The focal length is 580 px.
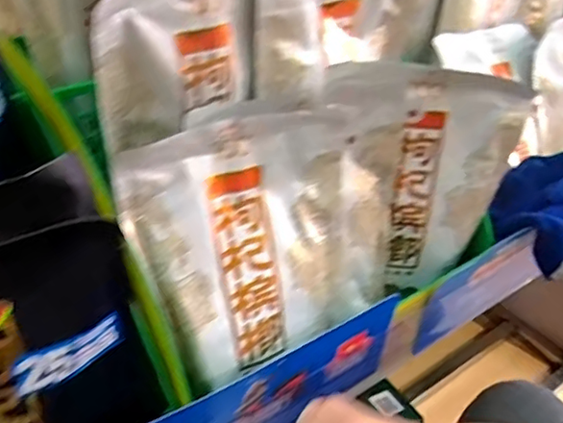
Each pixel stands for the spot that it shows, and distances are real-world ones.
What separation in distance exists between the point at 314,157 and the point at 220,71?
8.7 cm

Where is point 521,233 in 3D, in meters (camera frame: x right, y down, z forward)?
(0.202, 0.018, 0.491)

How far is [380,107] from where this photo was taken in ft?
1.354

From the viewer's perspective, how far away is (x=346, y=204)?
16.95 inches

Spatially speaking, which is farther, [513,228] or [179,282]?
[513,228]

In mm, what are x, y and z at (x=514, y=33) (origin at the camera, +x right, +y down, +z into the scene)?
(235, -180, 590)

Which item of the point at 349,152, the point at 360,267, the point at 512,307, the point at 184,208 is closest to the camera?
the point at 184,208

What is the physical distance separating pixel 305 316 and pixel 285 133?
0.140 m

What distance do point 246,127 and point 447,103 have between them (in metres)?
0.162

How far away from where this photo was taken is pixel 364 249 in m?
0.459

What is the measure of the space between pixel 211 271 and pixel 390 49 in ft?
0.826

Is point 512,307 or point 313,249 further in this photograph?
point 512,307

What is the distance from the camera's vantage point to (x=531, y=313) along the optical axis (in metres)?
1.195

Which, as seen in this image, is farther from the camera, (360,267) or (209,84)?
(360,267)

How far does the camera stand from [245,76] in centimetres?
40.7

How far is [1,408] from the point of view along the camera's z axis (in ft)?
0.952

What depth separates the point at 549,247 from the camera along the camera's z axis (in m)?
0.509

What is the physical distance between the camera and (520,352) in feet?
3.885

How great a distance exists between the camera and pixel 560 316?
3.862 ft

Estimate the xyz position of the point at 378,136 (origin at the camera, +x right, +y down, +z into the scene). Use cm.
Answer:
(7.0, -5.4, 42.5)

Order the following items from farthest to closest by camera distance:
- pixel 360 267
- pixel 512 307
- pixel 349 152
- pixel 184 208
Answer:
pixel 512 307 → pixel 360 267 → pixel 349 152 → pixel 184 208

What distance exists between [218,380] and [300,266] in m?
0.098

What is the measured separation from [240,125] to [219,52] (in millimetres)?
53
